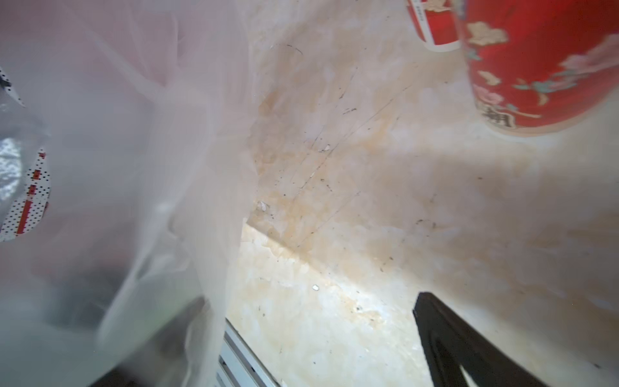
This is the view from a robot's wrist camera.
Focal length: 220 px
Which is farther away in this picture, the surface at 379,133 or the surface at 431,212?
surface at 379,133
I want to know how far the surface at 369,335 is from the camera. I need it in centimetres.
18.9
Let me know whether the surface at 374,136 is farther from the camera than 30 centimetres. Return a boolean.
false
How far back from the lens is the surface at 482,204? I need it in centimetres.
15.7
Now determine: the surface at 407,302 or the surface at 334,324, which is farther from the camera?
surface at 334,324
